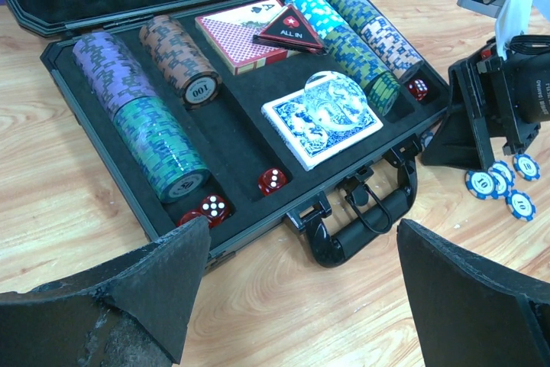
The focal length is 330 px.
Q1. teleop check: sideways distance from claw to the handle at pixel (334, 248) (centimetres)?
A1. Maybe 2.5 centimeters right.

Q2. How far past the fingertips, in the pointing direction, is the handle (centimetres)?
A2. Roughly 5.1 centimeters.

